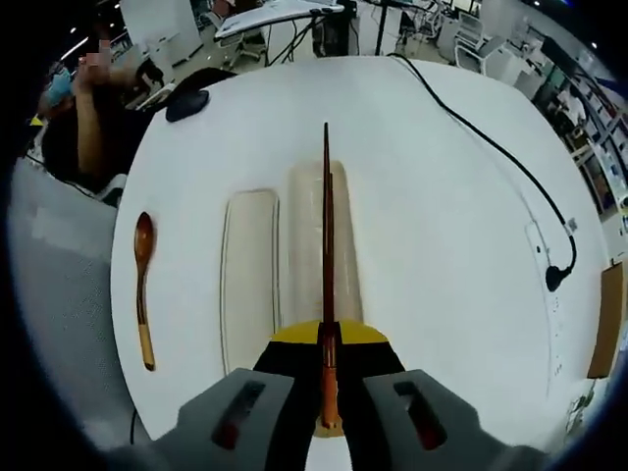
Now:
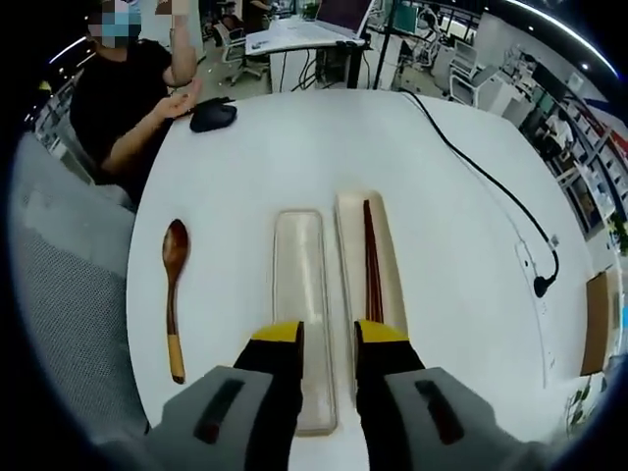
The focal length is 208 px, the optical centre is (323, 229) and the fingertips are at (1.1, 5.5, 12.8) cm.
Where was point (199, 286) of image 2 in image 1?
[165, 275]
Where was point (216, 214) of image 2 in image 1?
[180, 202]
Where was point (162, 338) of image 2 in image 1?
[137, 327]
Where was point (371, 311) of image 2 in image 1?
[326, 301]
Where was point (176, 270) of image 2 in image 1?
[144, 262]
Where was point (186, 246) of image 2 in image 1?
[152, 239]
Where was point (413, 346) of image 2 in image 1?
[392, 348]
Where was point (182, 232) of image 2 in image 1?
[148, 224]
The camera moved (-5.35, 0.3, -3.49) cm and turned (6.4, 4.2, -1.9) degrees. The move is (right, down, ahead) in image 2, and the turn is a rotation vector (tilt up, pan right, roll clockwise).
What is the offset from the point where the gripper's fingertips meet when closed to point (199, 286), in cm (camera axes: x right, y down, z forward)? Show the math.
In image 1: (165, 275)
Lens distortion: too large to triangulate
Estimated depth ≈ 18.4 cm
Right of the camera ≈ -13.1 cm
Down from the camera ≈ 5.9 cm
Offset = (right, down, depth) - fingertips = (-13.1, 5.9, 18.4) - (1.1, 5.5, 12.8) = (-14.2, 0.4, 5.6) cm
Would the fingertips close on that exact spot? no
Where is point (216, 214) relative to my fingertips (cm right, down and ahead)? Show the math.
In image 1: (180, 202)
Lens distortion: too large to triangulate
Estimated depth ≈ 22.5 cm
Right of the camera ≈ -12.9 cm
Down from the camera ≈ -1.8 cm
Offset = (right, down, depth) - fingertips = (-12.9, -1.8, 22.5) - (1.1, 5.5, 12.8) = (-14.0, -7.3, 9.7) cm
Would the fingertips close on that exact spot? no
